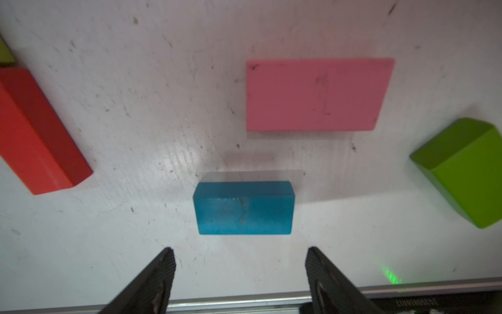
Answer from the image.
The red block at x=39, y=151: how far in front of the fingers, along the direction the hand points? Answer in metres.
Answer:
0.022
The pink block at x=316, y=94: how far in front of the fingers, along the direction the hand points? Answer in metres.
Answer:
0.018
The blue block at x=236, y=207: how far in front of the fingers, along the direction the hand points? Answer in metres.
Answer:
0.019
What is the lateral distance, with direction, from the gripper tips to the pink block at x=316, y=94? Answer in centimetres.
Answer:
right: 3.1
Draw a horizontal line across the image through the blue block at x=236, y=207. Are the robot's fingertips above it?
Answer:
no
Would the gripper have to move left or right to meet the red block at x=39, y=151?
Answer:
left
